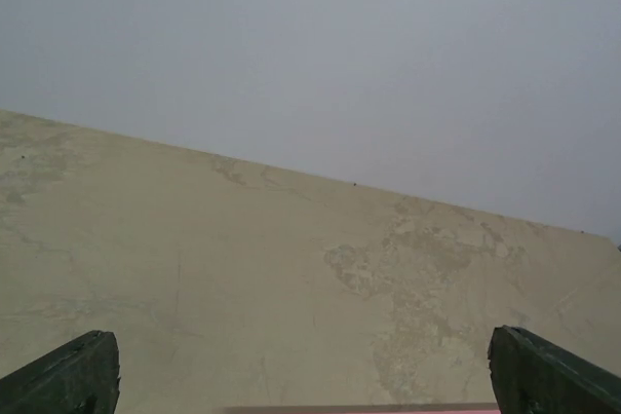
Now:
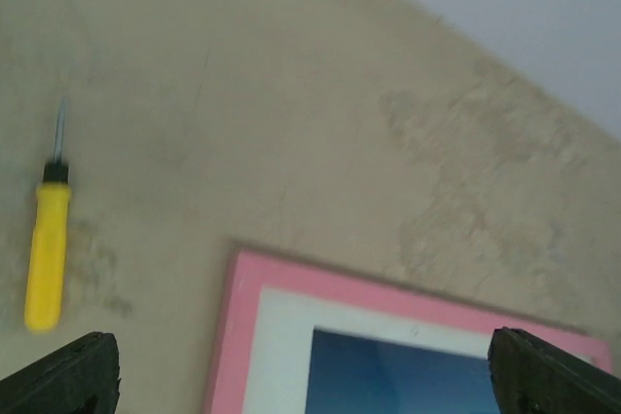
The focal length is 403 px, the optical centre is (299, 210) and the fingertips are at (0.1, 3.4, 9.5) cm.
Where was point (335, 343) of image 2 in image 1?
out of view
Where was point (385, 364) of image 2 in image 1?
out of view
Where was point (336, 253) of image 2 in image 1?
[321, 395]
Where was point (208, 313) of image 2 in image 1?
out of view
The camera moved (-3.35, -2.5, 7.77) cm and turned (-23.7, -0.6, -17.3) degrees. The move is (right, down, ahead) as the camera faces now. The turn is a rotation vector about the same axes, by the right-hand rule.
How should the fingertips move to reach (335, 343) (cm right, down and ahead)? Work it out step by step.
Same point in image 1: out of view, so can't triangulate
Depth by eye ≈ 29.9 cm
Right of the camera = (x - centre x) * depth / focal length = (335 - 299) * 29.9 / 403 = 2.7 cm
Down from the camera = (y - centre y) * depth / focal length = (343 - 210) * 29.9 / 403 = 9.9 cm
From the fingertips = (right, down, depth) - fingertips = (2.7, 9.9, 29.9) - (0.1, 3.4, 9.5) = (2.6, 6.5, 20.4) cm
Between the fingers? no
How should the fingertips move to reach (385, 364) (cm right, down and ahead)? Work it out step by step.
Same point in image 1: out of view, so can't triangulate
Depth by eye ≈ 31.3 cm
Right of the camera = (x - centre x) * depth / focal length = (385 - 299) * 31.3 / 403 = 6.7 cm
Down from the camera = (y - centre y) * depth / focal length = (364 - 210) * 31.3 / 403 = 12.0 cm
From the fingertips = (right, down, depth) - fingertips = (6.7, 12.0, 31.3) - (0.1, 3.4, 9.5) = (6.6, 8.6, 21.8) cm
Between the fingers? no
